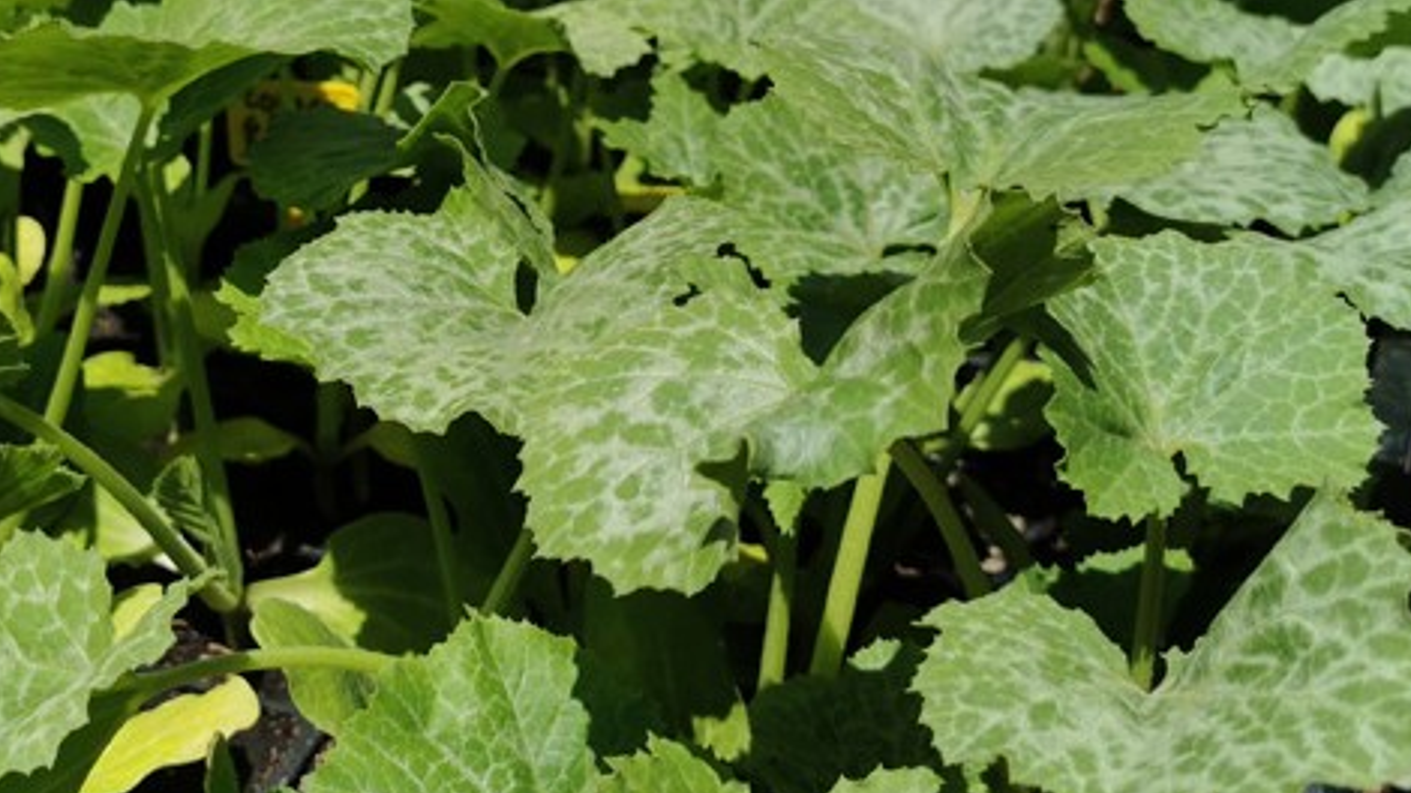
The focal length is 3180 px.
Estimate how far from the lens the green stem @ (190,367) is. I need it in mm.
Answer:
Around 804 mm.
